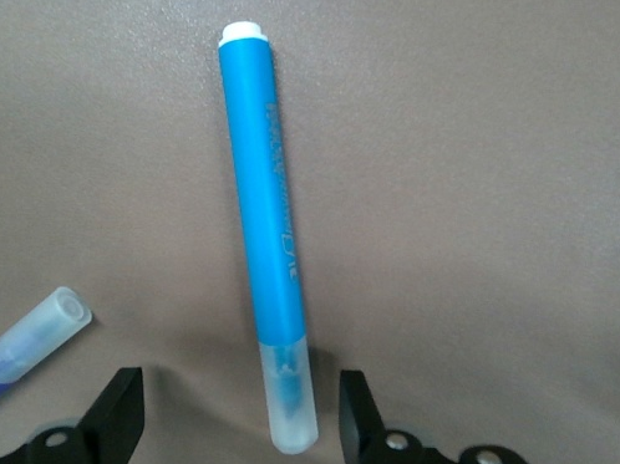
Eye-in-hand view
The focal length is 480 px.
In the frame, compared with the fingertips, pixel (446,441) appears lower.
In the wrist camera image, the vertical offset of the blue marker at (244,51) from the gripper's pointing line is 4.4 inches up.
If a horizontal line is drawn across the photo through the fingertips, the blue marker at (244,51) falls above it.
